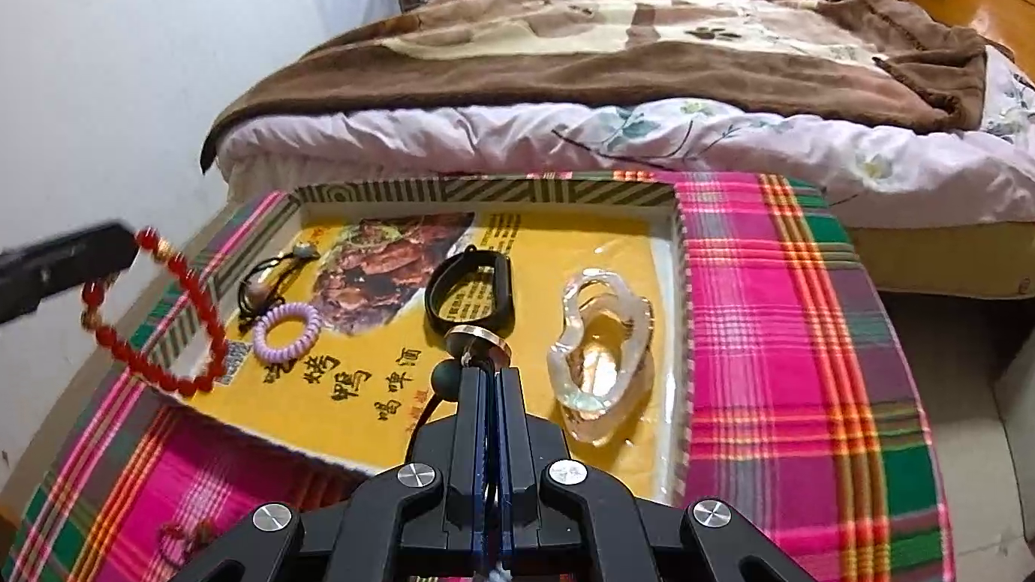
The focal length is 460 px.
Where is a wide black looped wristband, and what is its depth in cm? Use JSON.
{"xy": [473, 259], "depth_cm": 30.2}
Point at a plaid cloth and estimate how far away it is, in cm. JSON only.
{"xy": [810, 431], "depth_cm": 17.9}
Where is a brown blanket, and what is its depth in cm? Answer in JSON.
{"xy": [810, 45], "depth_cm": 82.6}
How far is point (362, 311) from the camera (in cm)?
30.0
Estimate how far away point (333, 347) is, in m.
0.279
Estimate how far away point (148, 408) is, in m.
0.264
